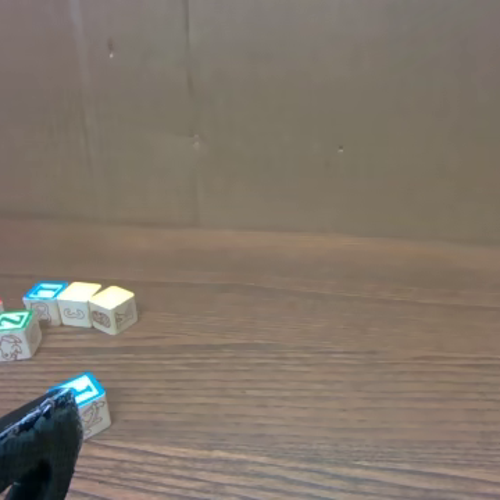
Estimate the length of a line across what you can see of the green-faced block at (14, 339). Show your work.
Real size ≈ 4.2 cm
Edges: (10, 311), (17, 360)
Apparent size = √((17 − 10)² + (360 − 311)²) = 49 px
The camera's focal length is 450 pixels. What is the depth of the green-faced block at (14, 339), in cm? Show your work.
Depth = focal length × real size ÷ apparent size = 450 × 4.2 ÷ 49 = 38.6 cm
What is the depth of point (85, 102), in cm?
58.4
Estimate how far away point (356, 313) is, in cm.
45.5
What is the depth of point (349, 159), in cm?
58.9
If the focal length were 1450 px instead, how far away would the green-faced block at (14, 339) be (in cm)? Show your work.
Depth = focal length × real size ÷ apparent size = 1450 × 4.2 ÷ 49 = 124.3 cm
